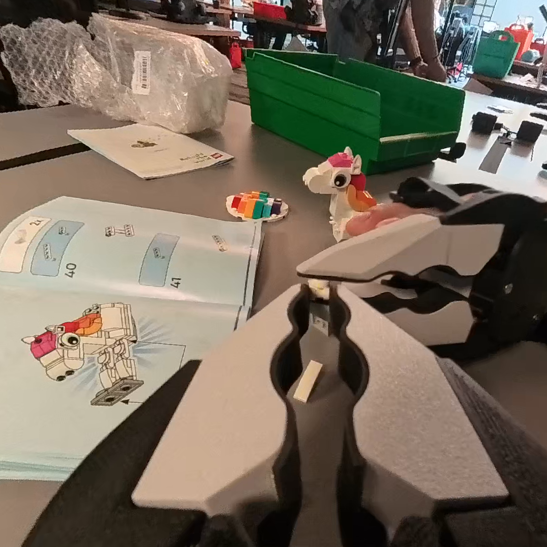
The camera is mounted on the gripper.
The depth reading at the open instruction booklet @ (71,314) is 23.0 centimeters.
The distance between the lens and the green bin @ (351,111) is 50.7 centimeters.
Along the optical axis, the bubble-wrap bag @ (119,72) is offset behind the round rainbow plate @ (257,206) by 22.1 centimeters.
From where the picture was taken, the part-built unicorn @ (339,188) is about 33.6 centimeters away.
